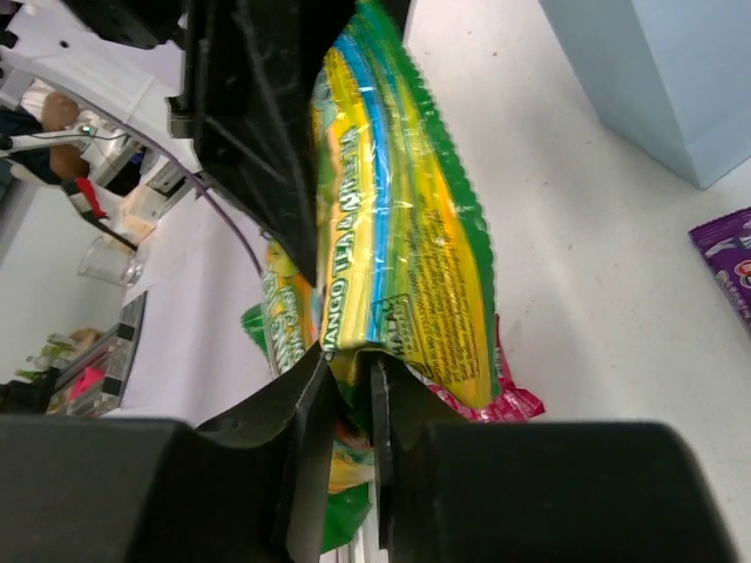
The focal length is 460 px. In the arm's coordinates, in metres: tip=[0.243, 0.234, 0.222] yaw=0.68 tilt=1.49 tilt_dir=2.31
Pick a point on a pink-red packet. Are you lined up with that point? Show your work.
Pink-red packet: at (514, 405)
Spot straight below the gripper: (571, 459)
Offset right in the picture ≈ -0.027 m
Offset up in the picture ≈ 0.037 m
Picture right, in the arm's axes = (cos(yaw), sin(yaw)) = (cos(0.68), sin(0.68)) = (0.778, 0.629)
Picture up, in the arm's axes = (-sin(yaw), cos(yaw)) = (-0.629, 0.778)
Move = offset right · picture right + offset up · picture up = -0.027 · (0.778, 0.629) + 0.037 · (-0.629, 0.778) = (-0.044, 0.012) m
Target = tip + move = (0.243, 0.234) + (-0.044, 0.012) = (0.199, 0.246) m
Distance to move = √((-0.044)² + 0.012²) = 0.046 m
Lined up (within 0.02 m)? 0.046 ≥ 0.02, so no
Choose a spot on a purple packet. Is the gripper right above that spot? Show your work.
Purple packet: at (723, 239)
Spot straight below the gripper: (571, 459)
Offset right in the picture ≈ 0.119 m
Offset up in the picture ≈ 0.104 m
Picture right, in the arm's axes = (cos(yaw), sin(yaw)) = (cos(0.68), sin(0.68)) = (0.778, 0.629)
Picture up, in the arm's axes = (-sin(yaw), cos(yaw)) = (-0.629, 0.778)
Move = offset right · picture right + offset up · picture up = 0.119 · (0.778, 0.629) + 0.104 · (-0.629, 0.778) = (0.027, 0.156) m
Target = tip + move = (0.243, 0.234) + (0.027, 0.156) = (0.270, 0.390) m
Distance to move = √(0.027² + 0.156²) = 0.158 m
Lined up (within 0.02 m)? 0.158 ≥ 0.02, so no
